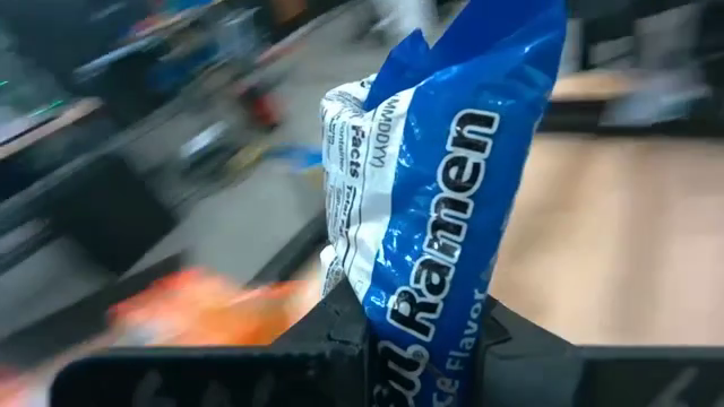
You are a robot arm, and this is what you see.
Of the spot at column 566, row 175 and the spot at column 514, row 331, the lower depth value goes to the spot at column 514, row 331.
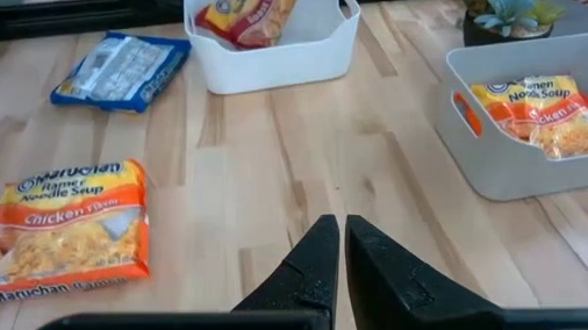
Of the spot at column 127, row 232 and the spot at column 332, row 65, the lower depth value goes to the spot at column 127, row 232.
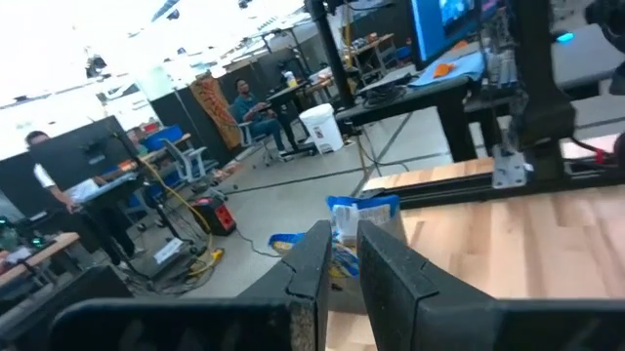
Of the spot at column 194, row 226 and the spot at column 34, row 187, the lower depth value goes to the spot at column 34, row 187.
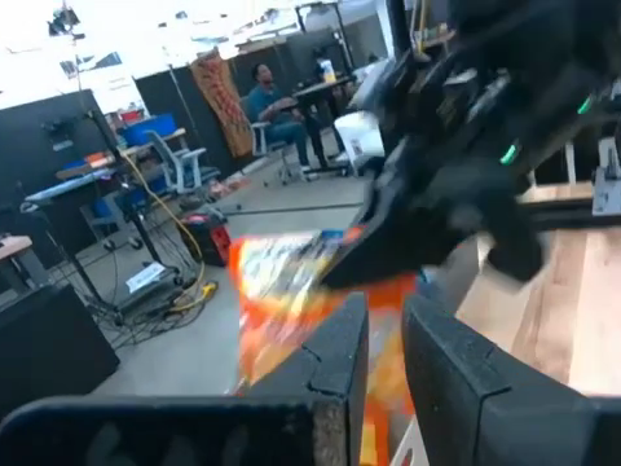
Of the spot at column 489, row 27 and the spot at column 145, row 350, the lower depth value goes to the spot at column 489, row 27.
